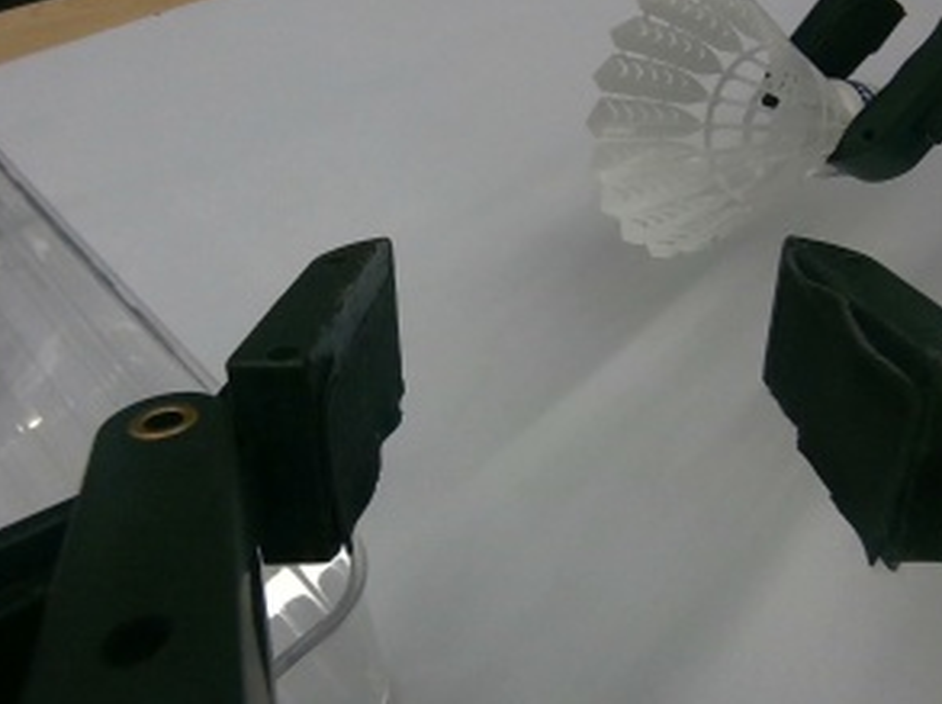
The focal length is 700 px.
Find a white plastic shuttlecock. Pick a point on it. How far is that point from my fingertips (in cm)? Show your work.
Where the fingertips would meet: pixel (599, 331), depth ~ 11.2 cm
White plastic shuttlecock: pixel (718, 117), depth ~ 17.9 cm
Ahead = object depth - fingertip depth = 17.9 - 11.2 = 6.7 cm
Right of the fingertips ~ 3.7 cm
Down from the fingertips ~ -5.4 cm
Straight-line distance = sqrt(ahead**2 + right**2 + down**2) = sqrt(6.7**2 + 3.7**2 + (-5.4)**2) = 9.4 cm
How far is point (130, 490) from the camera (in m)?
0.06
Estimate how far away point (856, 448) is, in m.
0.08
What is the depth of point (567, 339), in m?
0.24
